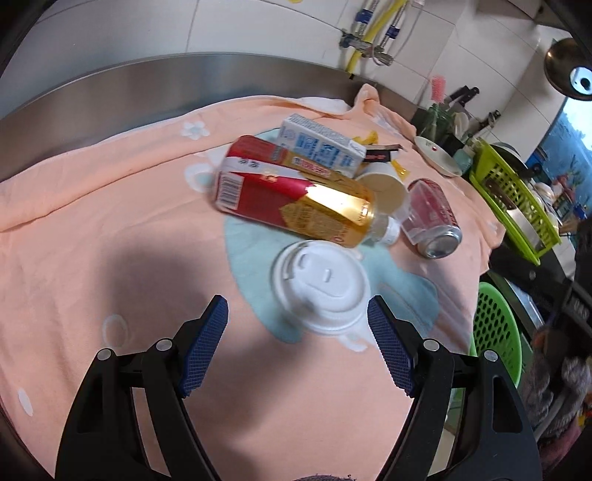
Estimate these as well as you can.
Give a pixel on the white plastic cup lid, and its distance along the optical axis in mm.
Answer:
(322, 289), 177 millimetres
If you measured from the camera, how much farther would the spot at pixel (425, 84) be than the spot at pixel (256, 180), in mm?
Answer:
351 millimetres
How far away does the paper cup sit from the point where this was shot, in mm?
Answer:
238 millimetres
